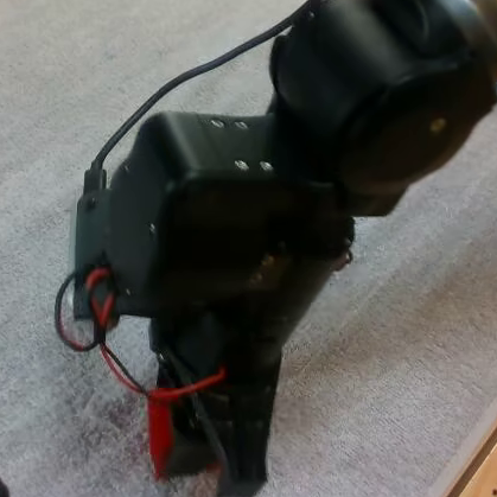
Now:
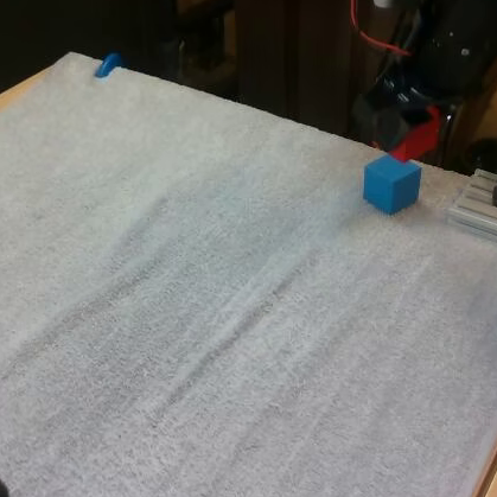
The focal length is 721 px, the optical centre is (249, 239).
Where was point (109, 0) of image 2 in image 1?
out of view
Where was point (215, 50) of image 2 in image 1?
out of view
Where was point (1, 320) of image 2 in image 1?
[67, 155]
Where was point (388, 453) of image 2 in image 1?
[441, 333]
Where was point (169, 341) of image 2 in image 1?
hidden
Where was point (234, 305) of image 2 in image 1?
hidden
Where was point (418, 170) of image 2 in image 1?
out of view
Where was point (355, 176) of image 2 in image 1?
hidden
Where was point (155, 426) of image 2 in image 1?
hidden
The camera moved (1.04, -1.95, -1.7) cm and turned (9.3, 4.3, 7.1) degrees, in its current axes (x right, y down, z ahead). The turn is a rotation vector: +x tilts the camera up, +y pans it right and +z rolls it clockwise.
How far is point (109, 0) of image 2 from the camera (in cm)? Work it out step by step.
Same point in image 1: out of view, so can't triangulate
Estimated depth ~ 140.5 cm
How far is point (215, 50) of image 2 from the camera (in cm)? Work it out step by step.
Same point in image 1: out of view, so can't triangulate
Estimated depth ~ 231.4 cm
